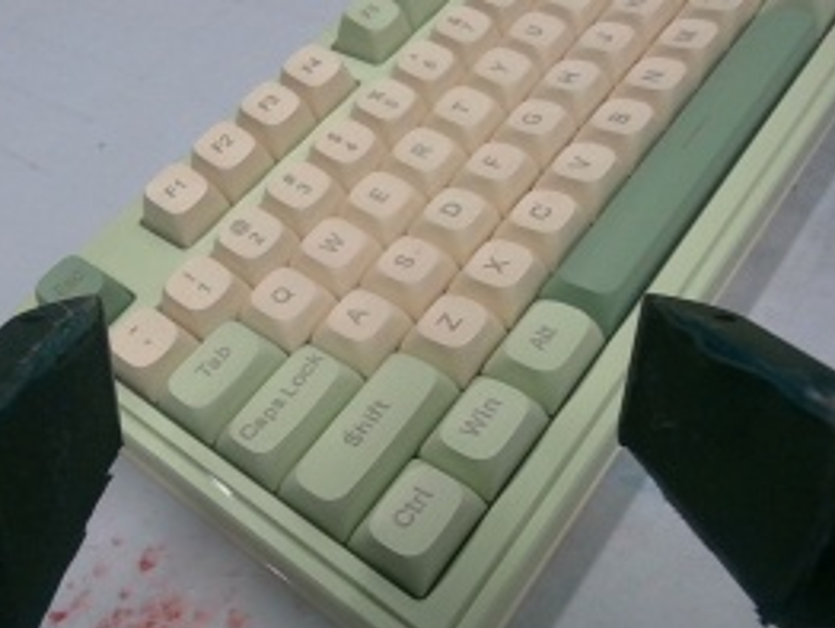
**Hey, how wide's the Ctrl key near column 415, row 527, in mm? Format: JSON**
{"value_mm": 17}

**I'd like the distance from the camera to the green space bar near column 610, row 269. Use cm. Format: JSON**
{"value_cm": 15.3}

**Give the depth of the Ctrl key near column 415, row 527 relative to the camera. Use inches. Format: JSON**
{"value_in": 5.1}

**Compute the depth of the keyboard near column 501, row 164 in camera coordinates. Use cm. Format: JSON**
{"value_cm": 17.4}

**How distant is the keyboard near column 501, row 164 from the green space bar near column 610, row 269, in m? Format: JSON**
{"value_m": 0.041}

